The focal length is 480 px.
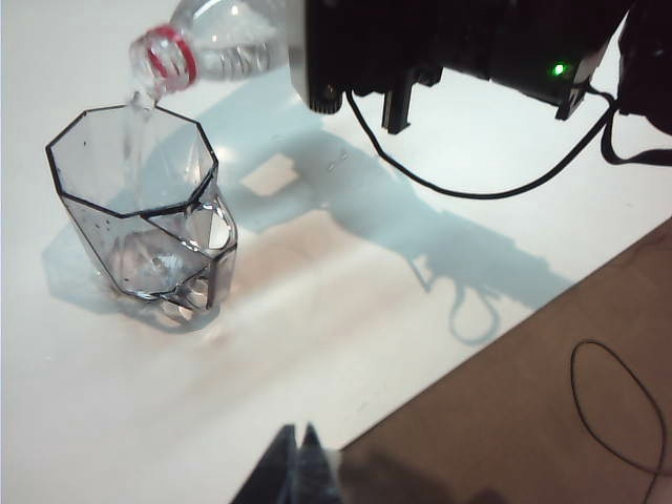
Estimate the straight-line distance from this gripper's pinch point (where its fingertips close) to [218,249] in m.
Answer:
0.16

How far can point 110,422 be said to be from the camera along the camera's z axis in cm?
26.6

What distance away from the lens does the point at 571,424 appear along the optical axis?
0.32m

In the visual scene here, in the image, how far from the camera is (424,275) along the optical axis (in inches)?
14.52

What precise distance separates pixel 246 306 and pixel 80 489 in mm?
134

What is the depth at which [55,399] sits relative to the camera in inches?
10.48

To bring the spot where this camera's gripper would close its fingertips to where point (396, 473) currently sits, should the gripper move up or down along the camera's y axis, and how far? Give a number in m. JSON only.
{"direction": "down", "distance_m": 0.092}

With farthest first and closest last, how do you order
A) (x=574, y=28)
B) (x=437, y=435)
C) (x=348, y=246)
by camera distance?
(x=348, y=246) → (x=437, y=435) → (x=574, y=28)

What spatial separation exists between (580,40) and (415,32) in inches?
3.28

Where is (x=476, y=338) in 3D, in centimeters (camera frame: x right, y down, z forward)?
(9.5, 6.2, 34.7)

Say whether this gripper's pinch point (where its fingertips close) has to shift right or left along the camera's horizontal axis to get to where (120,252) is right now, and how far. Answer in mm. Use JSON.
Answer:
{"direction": "left", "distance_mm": 111}

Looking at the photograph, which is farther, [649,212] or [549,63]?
[649,212]

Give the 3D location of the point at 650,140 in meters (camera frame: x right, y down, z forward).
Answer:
(0.349, -0.129, 0.547)

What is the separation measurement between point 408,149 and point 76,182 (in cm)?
29.0

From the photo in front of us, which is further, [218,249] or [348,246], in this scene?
[348,246]

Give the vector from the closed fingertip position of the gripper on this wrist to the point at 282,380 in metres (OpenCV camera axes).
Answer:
(-0.030, 0.042, 0.204)

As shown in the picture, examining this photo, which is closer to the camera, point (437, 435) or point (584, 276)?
point (437, 435)

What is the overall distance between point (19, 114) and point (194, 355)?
24.7cm

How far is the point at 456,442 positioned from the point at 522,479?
1.78 inches

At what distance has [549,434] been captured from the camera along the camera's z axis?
12.49 inches

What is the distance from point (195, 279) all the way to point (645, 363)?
0.34 meters

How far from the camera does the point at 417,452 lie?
29.2 centimetres

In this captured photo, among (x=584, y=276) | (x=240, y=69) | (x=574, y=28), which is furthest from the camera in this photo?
(x=584, y=276)

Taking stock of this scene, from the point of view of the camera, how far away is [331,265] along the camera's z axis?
35.6 centimetres

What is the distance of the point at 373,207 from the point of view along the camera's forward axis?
39.8 cm

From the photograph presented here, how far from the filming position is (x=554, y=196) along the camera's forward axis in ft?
1.49

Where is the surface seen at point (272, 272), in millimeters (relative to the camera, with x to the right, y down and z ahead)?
(-52, 14, 341)
